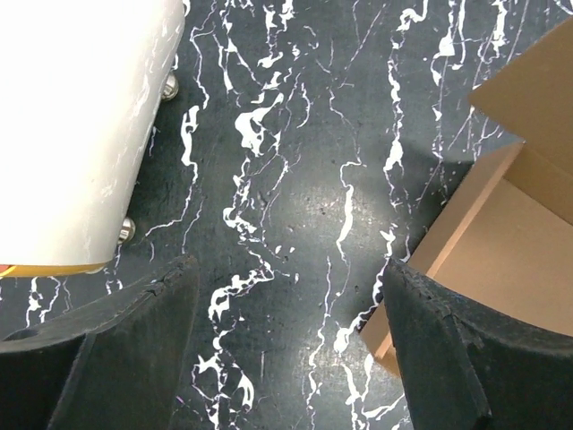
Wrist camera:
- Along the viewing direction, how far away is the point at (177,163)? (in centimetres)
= 33.3
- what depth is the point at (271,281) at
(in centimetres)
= 32.4
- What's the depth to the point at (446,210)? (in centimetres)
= 31.6
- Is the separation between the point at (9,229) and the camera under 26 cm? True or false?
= true
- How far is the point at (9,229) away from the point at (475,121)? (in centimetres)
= 34.0
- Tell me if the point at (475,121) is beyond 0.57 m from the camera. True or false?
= false
